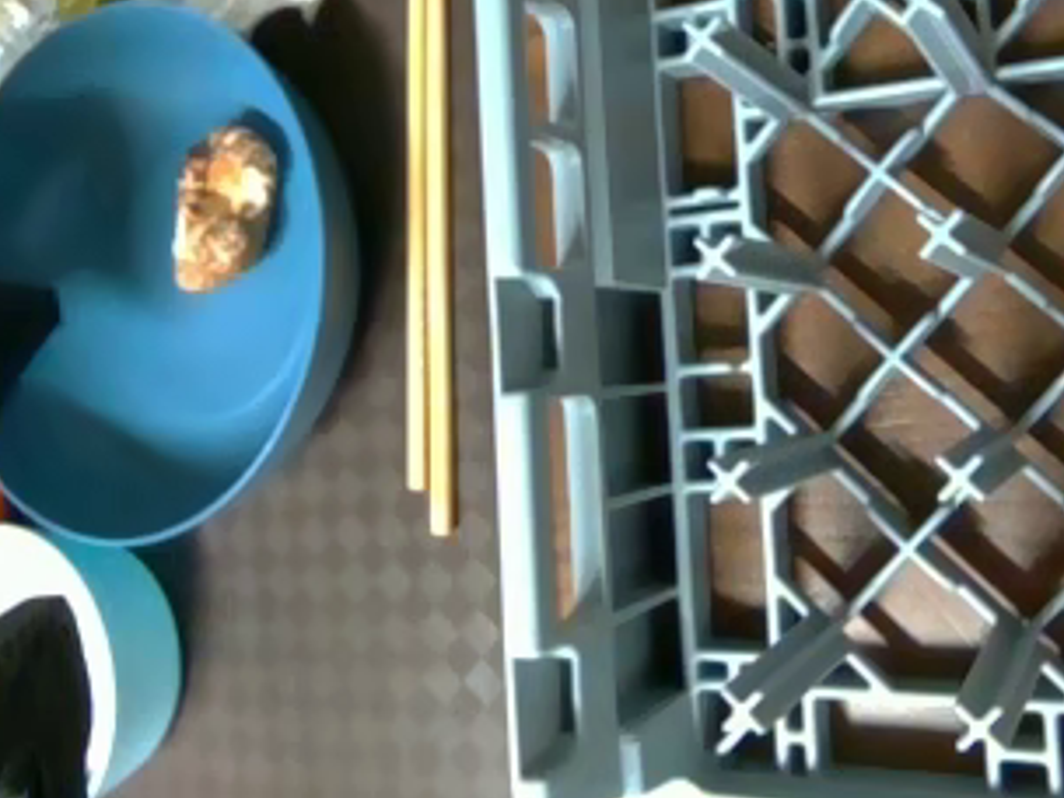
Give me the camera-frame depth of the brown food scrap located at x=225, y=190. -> About 17.0 in
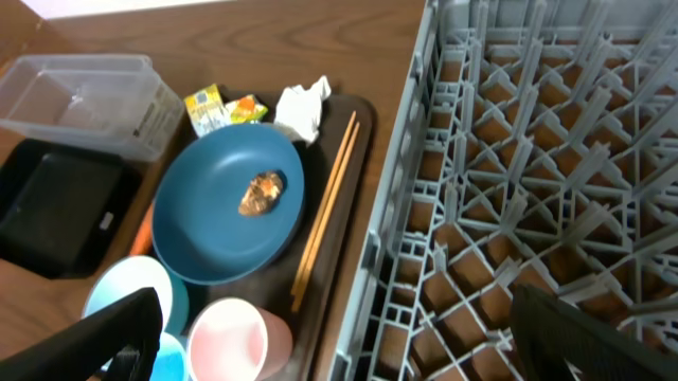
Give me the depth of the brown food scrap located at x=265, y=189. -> About 16.7 in
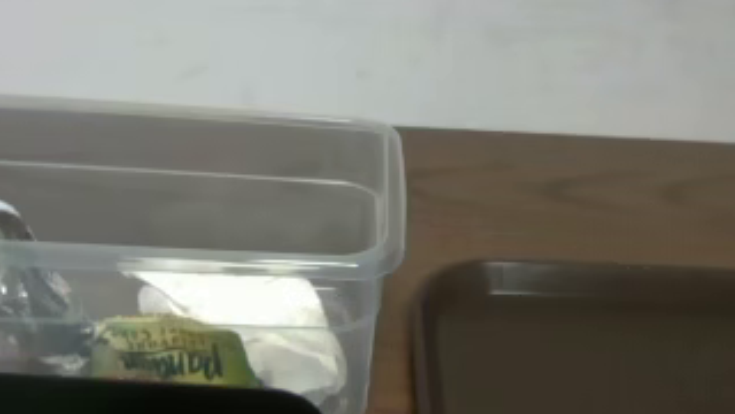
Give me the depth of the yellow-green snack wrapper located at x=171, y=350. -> About 10.9 in
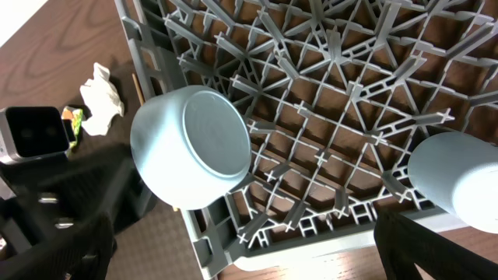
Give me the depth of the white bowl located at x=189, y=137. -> About 7.6 in
